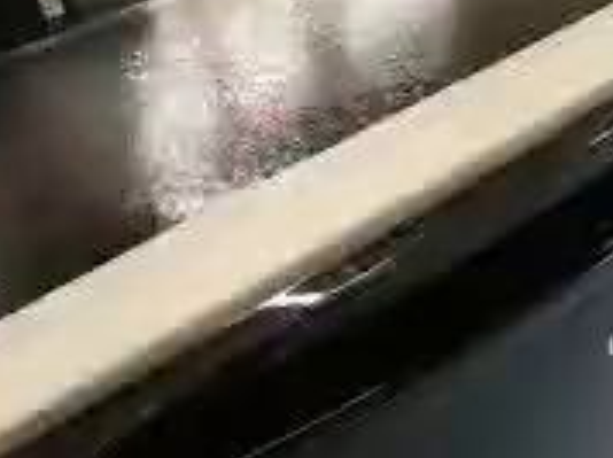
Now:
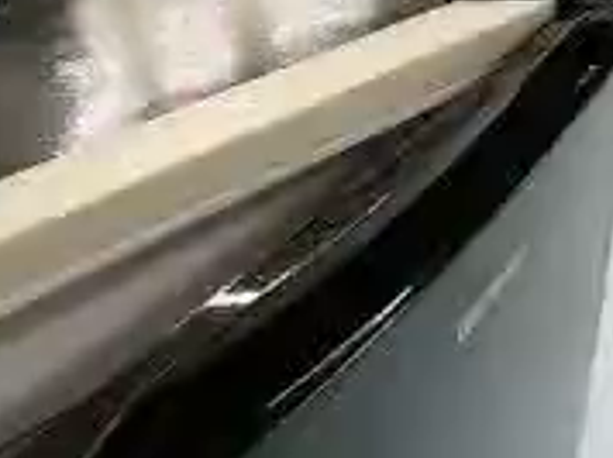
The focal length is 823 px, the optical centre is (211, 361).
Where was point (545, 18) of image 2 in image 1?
out of view
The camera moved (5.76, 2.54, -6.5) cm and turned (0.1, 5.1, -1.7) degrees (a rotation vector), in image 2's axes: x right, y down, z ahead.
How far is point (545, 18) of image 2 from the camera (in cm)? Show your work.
Same point in image 1: out of view, so can't triangulate
Estimated depth: about 43.8 cm
